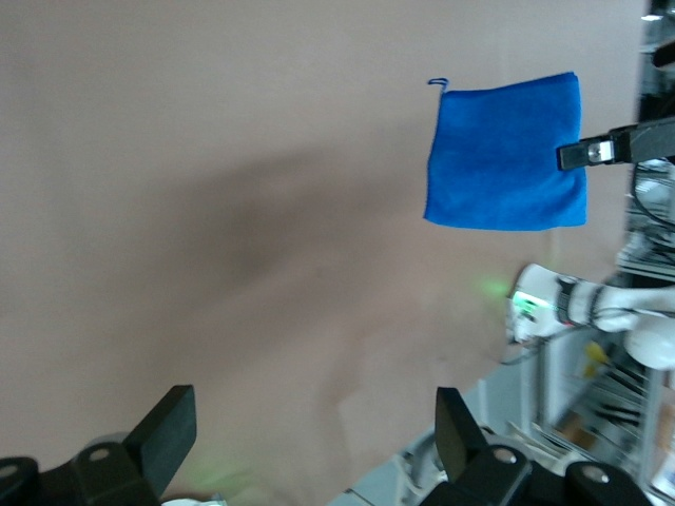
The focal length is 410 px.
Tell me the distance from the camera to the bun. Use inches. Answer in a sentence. The camera can't see the bun from here.
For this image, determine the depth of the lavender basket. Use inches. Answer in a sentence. The camera can't see the lavender basket from here.
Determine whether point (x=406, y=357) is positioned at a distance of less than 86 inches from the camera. yes
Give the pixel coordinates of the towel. (x=505, y=149)
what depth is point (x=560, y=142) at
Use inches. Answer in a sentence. The camera depth at point (x=560, y=142) is 14.1 inches.
